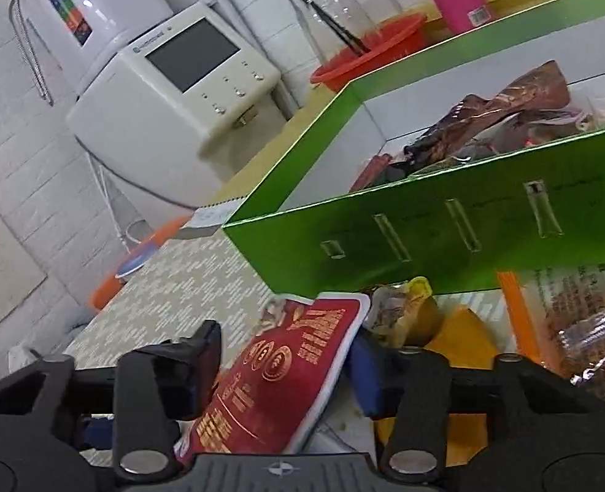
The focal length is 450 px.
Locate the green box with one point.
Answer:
(496, 211)

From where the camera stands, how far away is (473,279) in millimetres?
204

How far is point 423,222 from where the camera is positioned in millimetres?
195

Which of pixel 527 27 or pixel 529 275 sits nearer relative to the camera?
pixel 529 275

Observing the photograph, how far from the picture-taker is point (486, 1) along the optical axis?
52.0 centimetres

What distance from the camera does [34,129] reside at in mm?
970

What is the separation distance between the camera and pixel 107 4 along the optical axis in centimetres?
67.2

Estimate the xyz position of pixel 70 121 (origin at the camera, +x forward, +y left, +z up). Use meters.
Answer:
(0.937, 0.539, 0.283)

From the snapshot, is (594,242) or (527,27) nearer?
(594,242)

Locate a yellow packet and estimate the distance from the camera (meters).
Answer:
[459,340], 0.168 meters

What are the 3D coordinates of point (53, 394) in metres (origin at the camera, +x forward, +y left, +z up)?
(0.071, 0.044, -0.027)

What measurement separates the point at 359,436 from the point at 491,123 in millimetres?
182

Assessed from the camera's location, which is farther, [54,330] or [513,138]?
[54,330]

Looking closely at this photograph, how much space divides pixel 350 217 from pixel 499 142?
9.1 cm

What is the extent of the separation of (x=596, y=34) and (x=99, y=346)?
532 millimetres

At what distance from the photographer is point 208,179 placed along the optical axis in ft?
2.60

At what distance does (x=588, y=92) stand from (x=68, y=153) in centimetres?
111.0

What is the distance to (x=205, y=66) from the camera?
0.74m

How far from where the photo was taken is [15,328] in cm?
92.1
